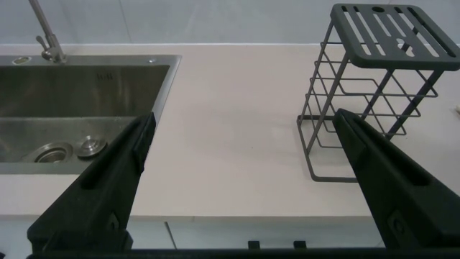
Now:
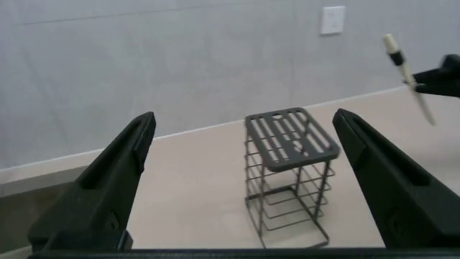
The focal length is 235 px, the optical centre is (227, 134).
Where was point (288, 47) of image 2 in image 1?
out of view
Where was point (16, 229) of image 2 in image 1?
[79, 100]
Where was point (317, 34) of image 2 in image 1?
out of view
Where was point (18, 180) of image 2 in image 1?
[83, 56]
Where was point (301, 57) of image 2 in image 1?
out of view
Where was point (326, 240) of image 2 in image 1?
hidden
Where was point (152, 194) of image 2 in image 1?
[201, 92]
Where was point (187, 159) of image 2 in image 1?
[243, 68]
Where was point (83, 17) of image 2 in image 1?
out of view
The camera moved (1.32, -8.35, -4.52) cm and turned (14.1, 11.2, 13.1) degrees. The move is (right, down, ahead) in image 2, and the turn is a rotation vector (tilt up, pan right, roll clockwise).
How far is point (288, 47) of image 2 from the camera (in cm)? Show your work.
In image 1: out of view, so can't triangulate
Depth ≈ 76.9 cm
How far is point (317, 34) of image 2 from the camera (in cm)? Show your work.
In image 1: out of view, so can't triangulate
Depth ≈ 76.4 cm
